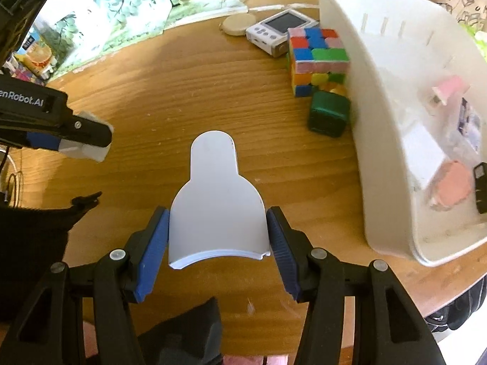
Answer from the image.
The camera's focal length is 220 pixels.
(1) Suppose the white plastic bin seen at x=389, y=64 gets nudged to the right in the picture; would it end up more centred?
Solution: no
(2) Were the white plastic bin seen at x=389, y=64 exchanged with an item placed at the very middle of the picture, in which direction, left or right, would the white plastic bin seen at x=389, y=64 be carried?
Solution: left
